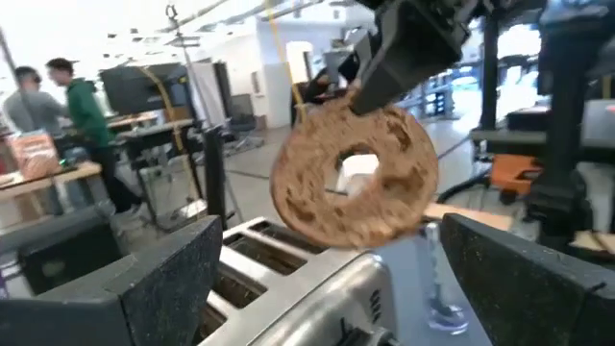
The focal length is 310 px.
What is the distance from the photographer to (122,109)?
7.662 feet

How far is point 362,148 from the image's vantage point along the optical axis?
21.3 centimetres

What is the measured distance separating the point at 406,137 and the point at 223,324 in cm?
23.4

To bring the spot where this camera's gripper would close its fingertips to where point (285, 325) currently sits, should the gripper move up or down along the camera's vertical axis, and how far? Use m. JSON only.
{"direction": "down", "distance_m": 0.113}

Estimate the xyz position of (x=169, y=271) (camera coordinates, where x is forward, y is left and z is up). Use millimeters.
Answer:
(72, 33, -22)

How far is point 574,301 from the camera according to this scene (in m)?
0.06

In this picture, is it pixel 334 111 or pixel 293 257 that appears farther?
pixel 293 257

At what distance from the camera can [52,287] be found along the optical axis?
1800 millimetres

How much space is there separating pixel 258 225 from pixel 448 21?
1.167 feet

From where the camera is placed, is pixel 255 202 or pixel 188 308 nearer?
pixel 188 308

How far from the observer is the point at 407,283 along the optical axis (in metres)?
0.58

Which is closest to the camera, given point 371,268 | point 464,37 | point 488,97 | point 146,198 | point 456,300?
point 464,37

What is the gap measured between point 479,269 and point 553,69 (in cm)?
52.3

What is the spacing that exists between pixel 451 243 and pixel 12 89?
3.41 m

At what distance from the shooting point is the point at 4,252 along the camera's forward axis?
1749 mm

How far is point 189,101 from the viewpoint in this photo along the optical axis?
265.9cm

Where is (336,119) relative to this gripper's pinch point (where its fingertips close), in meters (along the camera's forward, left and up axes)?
(0.103, -0.008, 0.058)

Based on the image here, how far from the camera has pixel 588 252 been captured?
1.846 feet

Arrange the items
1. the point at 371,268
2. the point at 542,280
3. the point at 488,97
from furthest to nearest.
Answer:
the point at 488,97 > the point at 371,268 > the point at 542,280

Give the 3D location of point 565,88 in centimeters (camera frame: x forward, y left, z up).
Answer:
(46.0, -38.3, 13.1)

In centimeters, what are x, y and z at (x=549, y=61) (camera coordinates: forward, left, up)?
(46.2, -36.0, 17.3)

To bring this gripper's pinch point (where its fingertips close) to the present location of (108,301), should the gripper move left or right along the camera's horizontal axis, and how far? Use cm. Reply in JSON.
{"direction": "left", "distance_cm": 4.6}

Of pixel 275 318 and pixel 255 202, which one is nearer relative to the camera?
pixel 275 318

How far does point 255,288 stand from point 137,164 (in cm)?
260.8

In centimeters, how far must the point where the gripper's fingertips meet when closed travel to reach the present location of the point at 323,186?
10.1

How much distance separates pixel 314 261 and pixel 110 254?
2.12 meters

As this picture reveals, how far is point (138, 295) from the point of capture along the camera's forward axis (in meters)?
0.06
